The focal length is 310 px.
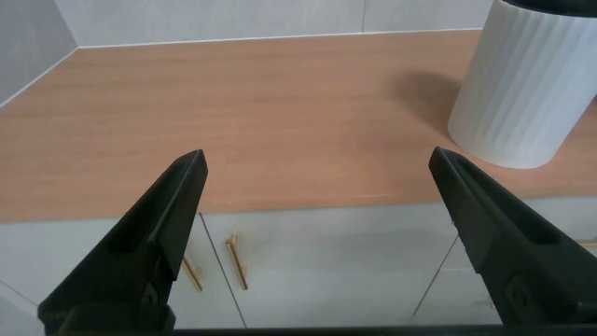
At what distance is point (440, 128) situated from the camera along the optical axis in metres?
0.511

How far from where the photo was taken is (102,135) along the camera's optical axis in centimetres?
51.5

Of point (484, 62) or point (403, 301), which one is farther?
point (403, 301)

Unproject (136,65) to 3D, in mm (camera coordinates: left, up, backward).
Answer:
(384, 252, -721)

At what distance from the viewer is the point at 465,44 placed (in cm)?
78.6

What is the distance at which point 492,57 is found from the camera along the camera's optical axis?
38.1 cm

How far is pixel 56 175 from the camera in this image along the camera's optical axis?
44.7 cm

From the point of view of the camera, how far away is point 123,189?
421mm

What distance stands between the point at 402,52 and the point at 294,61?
272mm

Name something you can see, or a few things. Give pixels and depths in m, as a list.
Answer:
- holder [522, 79]: 0.360 m

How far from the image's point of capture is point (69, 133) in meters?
0.525

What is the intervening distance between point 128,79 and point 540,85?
73.7 centimetres

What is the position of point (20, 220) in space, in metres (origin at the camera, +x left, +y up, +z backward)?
(0.360, -0.064, -0.391)

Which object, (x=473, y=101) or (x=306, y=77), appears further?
(x=306, y=77)

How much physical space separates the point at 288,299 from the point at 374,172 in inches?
14.59

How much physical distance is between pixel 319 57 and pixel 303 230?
18.44 inches

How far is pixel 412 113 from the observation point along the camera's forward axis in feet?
1.795

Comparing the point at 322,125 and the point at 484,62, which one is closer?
the point at 484,62
